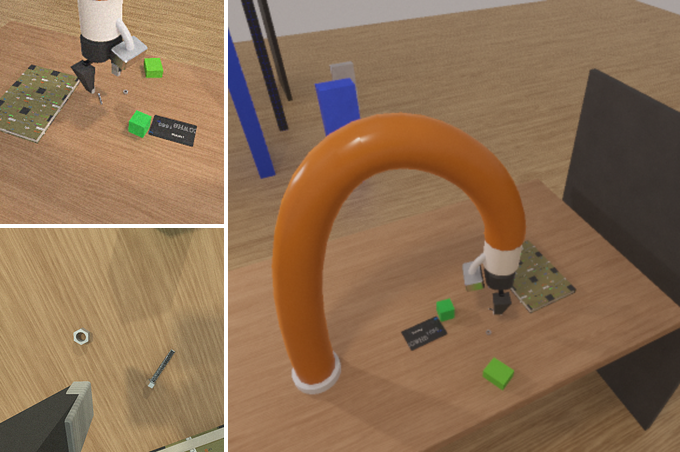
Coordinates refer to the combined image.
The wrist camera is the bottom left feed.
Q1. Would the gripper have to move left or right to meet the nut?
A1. Left, judging by the image.

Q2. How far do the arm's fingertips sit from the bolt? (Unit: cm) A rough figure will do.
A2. Something like 5 centimetres.

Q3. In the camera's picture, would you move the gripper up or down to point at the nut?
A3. Up, as the camera sees it.

